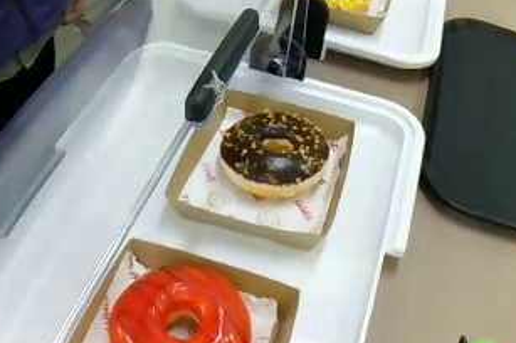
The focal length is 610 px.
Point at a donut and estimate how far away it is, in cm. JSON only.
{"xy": [195, 298], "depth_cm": 40.1}
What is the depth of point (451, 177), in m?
0.554
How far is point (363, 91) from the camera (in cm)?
63.7
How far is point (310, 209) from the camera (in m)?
0.506
